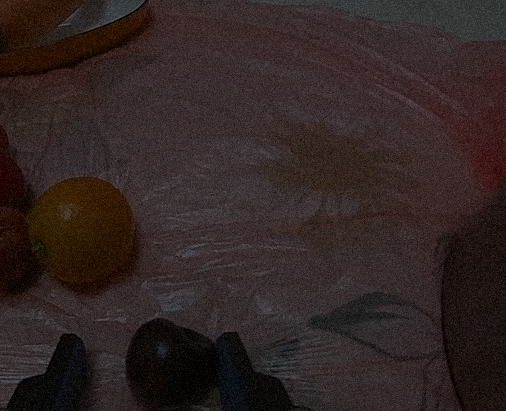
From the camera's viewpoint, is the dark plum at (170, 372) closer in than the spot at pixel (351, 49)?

yes

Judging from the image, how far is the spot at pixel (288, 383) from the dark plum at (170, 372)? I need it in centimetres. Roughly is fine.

about 4 cm

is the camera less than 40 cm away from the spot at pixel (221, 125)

yes

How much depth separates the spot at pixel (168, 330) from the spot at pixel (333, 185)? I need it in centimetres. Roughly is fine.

about 7 cm

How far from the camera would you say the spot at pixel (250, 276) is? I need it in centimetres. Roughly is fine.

about 13 cm

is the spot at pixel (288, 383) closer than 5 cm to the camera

no

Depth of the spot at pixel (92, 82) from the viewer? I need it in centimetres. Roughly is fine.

about 21 cm

